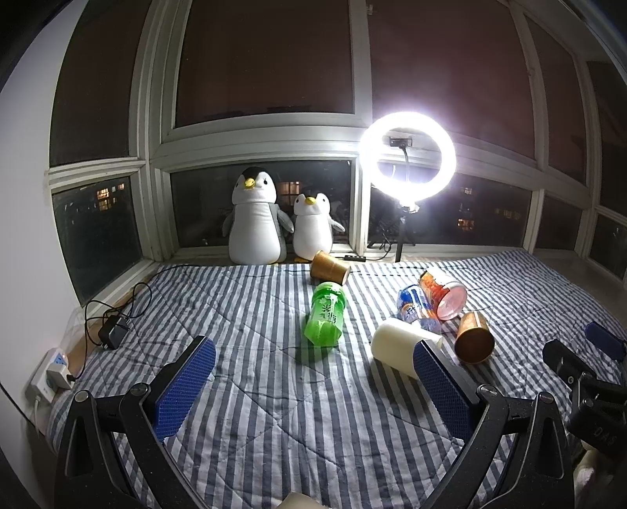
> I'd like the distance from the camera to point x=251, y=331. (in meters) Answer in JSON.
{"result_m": 0.428}
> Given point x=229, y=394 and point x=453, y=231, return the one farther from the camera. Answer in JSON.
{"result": "point x=453, y=231"}
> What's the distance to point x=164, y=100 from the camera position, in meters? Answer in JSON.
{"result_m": 0.544}
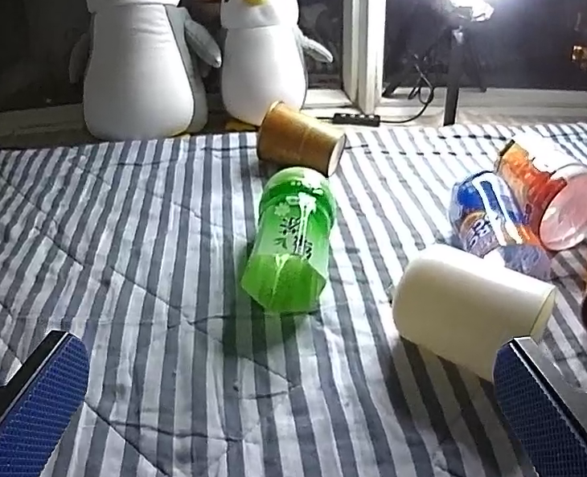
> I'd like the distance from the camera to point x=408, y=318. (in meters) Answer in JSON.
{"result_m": 0.317}
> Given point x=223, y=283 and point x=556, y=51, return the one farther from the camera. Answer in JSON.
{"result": "point x=556, y=51"}
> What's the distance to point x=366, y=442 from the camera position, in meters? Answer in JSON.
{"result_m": 0.276}
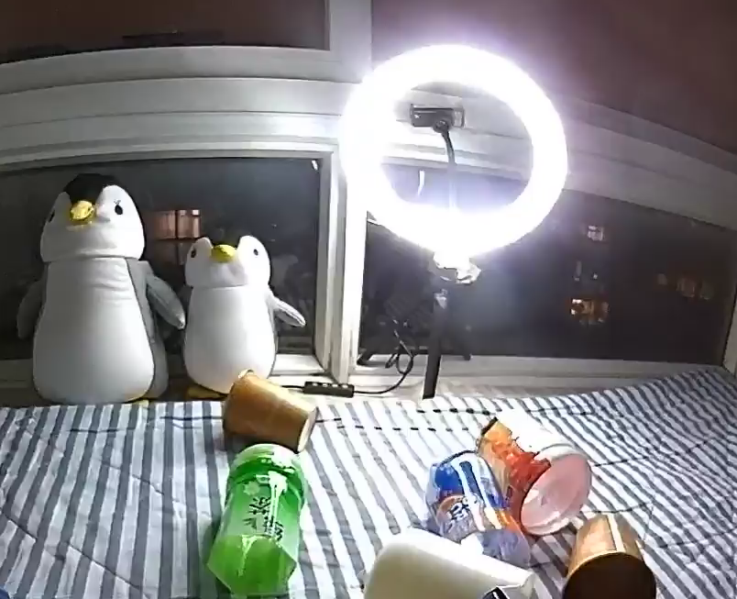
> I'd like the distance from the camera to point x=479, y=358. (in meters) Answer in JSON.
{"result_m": 0.904}
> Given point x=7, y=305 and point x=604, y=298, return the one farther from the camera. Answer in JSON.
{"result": "point x=604, y=298"}
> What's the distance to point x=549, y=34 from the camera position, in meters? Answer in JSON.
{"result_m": 0.799}
